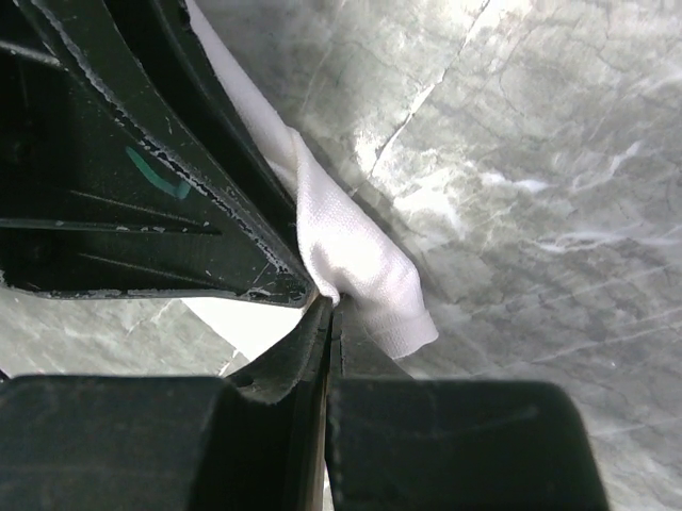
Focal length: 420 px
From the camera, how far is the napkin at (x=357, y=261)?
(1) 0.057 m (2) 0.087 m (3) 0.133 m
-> 3
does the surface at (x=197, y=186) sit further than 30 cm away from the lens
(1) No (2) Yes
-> 1
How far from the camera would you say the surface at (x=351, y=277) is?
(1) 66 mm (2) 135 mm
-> 2
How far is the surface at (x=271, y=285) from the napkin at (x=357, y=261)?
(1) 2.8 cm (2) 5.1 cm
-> 1
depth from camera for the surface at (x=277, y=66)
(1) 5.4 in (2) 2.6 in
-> 1
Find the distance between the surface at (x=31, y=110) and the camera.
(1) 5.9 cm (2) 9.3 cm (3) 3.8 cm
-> 2
